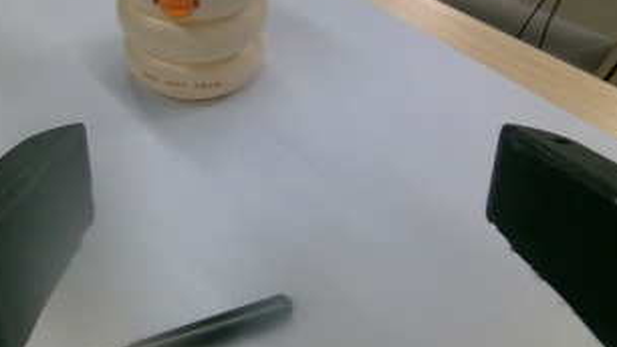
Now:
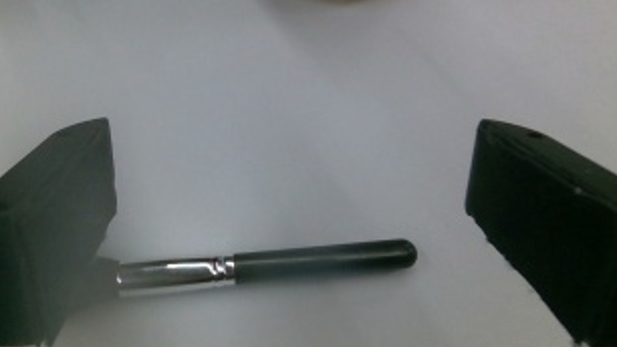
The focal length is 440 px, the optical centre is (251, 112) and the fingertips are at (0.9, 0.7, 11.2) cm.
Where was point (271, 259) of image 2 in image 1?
[169, 338]
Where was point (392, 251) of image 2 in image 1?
[271, 306]
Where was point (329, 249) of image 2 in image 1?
[219, 317]
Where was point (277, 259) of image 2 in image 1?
[174, 337]
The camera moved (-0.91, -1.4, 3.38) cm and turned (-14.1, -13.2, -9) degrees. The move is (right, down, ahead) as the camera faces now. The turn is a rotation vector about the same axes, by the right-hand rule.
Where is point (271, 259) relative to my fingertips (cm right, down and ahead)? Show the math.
In image 1: (169, 338)
Lens distortion: small
Without the rotation = (169, 338) rotated by (14.1, 13.2, 9) degrees = (251, 205)
Shift in y = 205 − 259 = -54 px
Pixels from centre = 205 − 112 = 93 px
Depth = (focal length × move down − pixels from centre × move ahead) ÷ shift = (440 × (-1.4) − 93 × 3.38) ÷ (-54) = (-616 − 314.34) ÷ (-54) = -930.34 ÷ (-54) = 17.2 cm
Right of the camera = (x − centre x) × depth ÷ focal length = (271 − 251) × 17.2 ÷ 440 = 0.8 cm
Down from the camera = (y − centre y) × depth ÷ focal length = (259 − 112) × 17.2 ÷ 440 = 5.7 cm
Offset = (right, down, depth) − fingertips = (0.8, 5.7, 17.2) − (0.9, 0.7, 11.2) = (-0.1, 5.0, 6.0) cm
Between the fingers? no
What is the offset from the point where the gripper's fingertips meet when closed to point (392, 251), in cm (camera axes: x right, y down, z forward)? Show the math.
In image 1: (271, 306)
Lens distortion: small
Without the rotation = (271, 306) rotated by (14.1, 13.2, 9) degrees = (349, 199)
Shift in y = 199 − 251 = -52 px
Pixels from centre = 199 − 112 = 87 px
Depth = (focal length × move down − pixels from centre × move ahead) ÷ shift = (440 × (-1.4) − 87 × 3.38) ÷ (-52) = (-616 − 294.06) ÷ (-52) = -910.06 ÷ (-52) = 17.5 cm
Right of the camera = (x − centre x) × depth ÷ focal length = (392 − 251) × 17.5 ÷ 440 = 5.6 cm
Down from the camera = (y − centre y) × depth ÷ focal length = (251 − 112) × 17.5 ÷ 440 = 5.5 cm
Offset = (right, down, depth) − fingertips = (5.6, 5.5, 17.5) − (0.9, 0.7, 11.2) = (4.7, 4.8, 6.3) cm
Between the fingers? no
